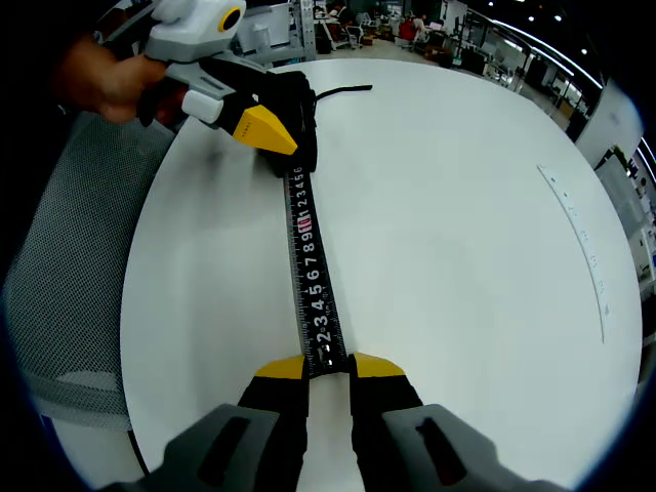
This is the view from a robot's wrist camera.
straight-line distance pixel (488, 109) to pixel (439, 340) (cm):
46.2
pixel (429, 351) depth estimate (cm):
12.2
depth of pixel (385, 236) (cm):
15.9
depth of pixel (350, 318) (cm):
13.5
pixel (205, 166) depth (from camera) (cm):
20.9
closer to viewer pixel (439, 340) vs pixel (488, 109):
pixel (439, 340)
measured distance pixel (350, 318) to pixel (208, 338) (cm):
10.3
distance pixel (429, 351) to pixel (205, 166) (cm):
28.4
